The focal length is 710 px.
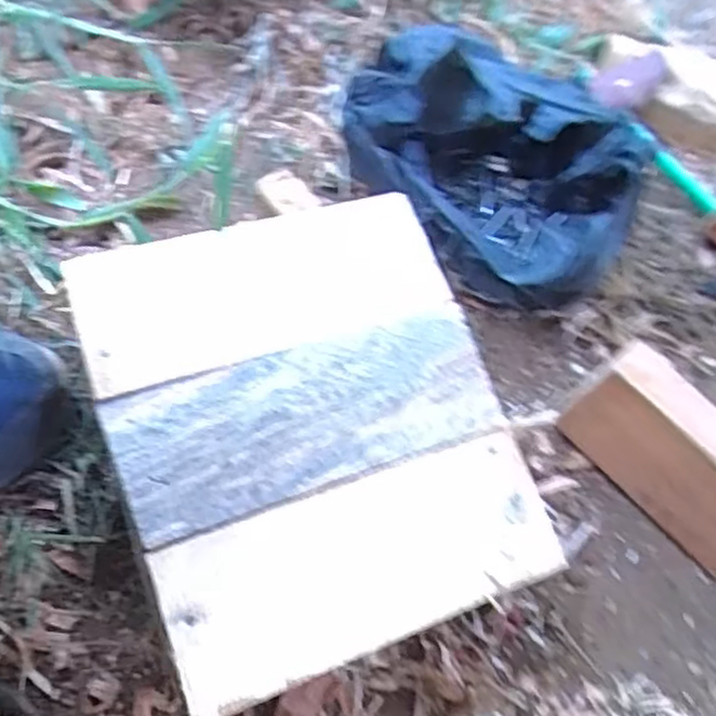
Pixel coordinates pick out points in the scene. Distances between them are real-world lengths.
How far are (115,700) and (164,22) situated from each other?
514mm

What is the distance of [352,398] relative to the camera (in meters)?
0.439

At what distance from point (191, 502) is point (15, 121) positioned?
1.200ft

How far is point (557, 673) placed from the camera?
0.497m

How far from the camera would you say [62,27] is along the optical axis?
23.29 inches

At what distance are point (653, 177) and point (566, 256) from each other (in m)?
0.309

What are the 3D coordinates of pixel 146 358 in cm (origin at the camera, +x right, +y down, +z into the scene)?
(-12.9, 0.0, 43.5)

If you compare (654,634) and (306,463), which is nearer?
(306,463)

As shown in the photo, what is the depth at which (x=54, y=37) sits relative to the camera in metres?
0.592

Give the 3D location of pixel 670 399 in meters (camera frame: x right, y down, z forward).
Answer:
(0.224, 0.030, 0.513)

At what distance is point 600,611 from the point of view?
1.712 ft

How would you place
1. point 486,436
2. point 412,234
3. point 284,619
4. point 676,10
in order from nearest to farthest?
point 284,619
point 486,436
point 412,234
point 676,10

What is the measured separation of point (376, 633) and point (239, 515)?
0.327ft

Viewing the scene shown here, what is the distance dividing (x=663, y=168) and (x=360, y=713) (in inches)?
25.82

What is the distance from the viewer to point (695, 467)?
48.5cm

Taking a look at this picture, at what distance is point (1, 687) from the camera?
0.426m

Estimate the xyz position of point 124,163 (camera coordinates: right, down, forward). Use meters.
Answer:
(-0.187, -0.156, 0.572)

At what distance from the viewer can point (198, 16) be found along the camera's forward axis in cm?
60.8

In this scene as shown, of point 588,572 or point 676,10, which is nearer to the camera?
point 588,572

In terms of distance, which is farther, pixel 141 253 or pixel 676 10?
pixel 676 10

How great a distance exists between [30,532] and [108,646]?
9.0 cm

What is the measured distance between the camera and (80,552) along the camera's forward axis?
0.465m

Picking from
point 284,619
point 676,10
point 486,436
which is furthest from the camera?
point 676,10
